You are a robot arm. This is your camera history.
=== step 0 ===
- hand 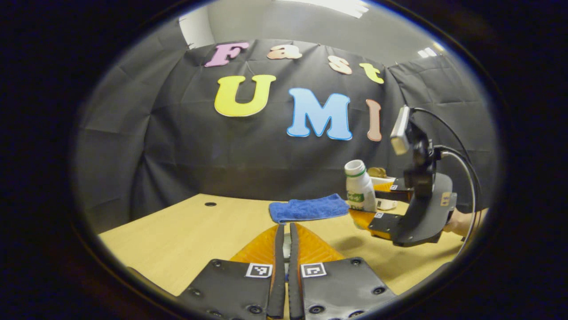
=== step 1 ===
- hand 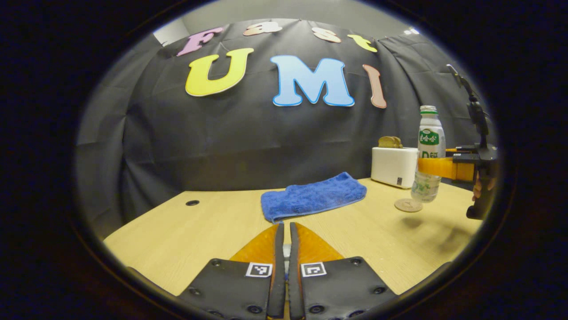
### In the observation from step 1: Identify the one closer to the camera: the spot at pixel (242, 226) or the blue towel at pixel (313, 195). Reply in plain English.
That's the spot at pixel (242, 226).

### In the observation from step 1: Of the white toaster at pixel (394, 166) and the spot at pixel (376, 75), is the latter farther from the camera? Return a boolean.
True

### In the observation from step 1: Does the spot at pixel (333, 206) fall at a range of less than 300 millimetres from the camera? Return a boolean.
False

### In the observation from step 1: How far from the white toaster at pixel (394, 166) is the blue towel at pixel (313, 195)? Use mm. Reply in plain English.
Estimated: 357 millimetres.

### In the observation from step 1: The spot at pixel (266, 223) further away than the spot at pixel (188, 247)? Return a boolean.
True

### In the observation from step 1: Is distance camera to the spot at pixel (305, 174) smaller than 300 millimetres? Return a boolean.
False

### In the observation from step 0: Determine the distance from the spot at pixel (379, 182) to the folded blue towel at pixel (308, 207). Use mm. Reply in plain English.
Looks like 373 millimetres.

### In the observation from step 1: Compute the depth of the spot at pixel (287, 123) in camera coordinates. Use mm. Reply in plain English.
The camera is 550 millimetres from the spot at pixel (287, 123).

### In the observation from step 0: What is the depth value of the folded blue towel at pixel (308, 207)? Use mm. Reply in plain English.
570 millimetres or so.

